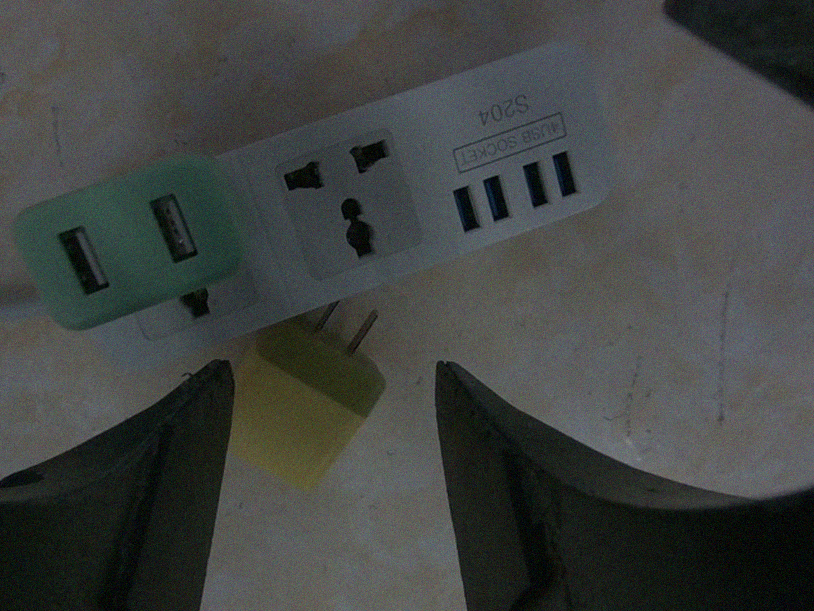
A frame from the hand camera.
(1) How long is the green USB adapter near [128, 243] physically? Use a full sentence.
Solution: The length of the green USB adapter near [128, 243] is about 3.9 centimetres.
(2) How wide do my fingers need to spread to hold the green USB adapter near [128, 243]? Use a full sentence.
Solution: A gripper closing on the green USB adapter near [128, 243] needs an opening of about 2.5 centimetres.
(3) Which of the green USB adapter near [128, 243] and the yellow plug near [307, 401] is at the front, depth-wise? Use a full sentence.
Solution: Between the green USB adapter near [128, 243] and the yellow plug near [307, 401], the lens is nearest to the green USB adapter.
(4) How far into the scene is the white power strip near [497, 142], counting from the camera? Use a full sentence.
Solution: The image puts the white power strip near [497, 142] at a depth of 15.4 centimetres.
